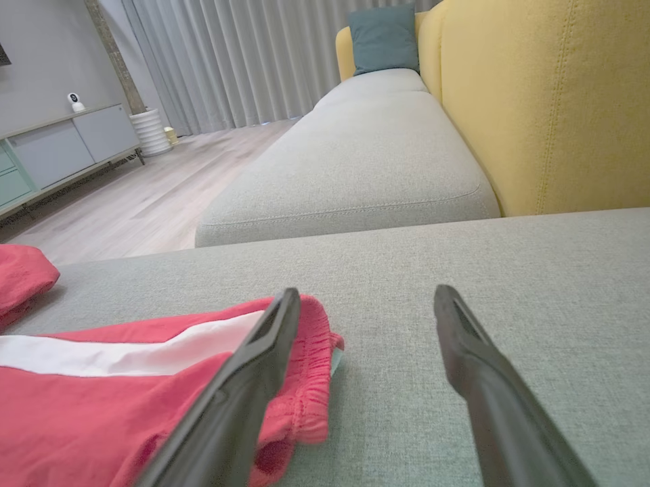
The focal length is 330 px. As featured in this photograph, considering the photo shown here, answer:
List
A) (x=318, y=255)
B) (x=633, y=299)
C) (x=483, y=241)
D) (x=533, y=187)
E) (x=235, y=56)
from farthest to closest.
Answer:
(x=235, y=56) → (x=533, y=187) → (x=318, y=255) → (x=483, y=241) → (x=633, y=299)

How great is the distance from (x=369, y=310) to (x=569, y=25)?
15.60 inches

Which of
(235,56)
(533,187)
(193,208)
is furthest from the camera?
(235,56)

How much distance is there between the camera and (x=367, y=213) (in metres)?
0.549

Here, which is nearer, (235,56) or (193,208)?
(193,208)

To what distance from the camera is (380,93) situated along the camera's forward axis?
144.5cm

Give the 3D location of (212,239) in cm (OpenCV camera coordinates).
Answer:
(-20.0, -0.5, 62.4)

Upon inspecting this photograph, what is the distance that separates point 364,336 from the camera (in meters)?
0.230

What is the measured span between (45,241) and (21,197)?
0.476 metres

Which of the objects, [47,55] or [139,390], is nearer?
[139,390]

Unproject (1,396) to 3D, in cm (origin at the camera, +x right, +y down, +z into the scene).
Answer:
(-22.7, 10.7, 23.9)

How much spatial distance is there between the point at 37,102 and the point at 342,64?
7.256 ft

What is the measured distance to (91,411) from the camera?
21.5 cm

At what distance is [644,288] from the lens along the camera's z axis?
21.1 centimetres

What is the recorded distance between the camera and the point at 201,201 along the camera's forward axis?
1.857 metres

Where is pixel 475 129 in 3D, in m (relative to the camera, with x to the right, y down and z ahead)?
(0.327, -0.249, 0.713)

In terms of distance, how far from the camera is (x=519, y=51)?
1.460 ft

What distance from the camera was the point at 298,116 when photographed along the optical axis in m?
3.709

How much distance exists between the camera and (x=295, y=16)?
3.291 meters

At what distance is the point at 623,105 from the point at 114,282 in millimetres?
633

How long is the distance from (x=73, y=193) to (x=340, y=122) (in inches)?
100.17

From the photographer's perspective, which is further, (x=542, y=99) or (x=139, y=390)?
(x=542, y=99)

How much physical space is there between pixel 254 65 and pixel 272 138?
108.9 cm
